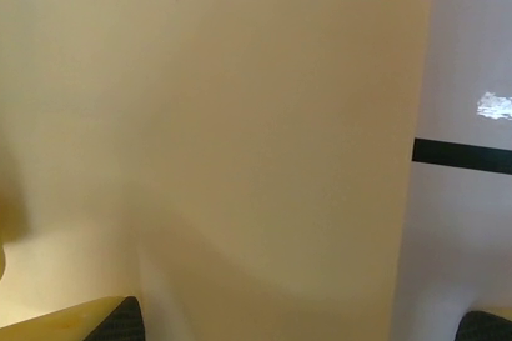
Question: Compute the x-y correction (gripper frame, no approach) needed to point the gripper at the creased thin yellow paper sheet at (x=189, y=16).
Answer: left: 0.8 inches, up: 2.2 inches

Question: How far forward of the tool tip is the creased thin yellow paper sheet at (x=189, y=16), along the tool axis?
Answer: 0.3 inches

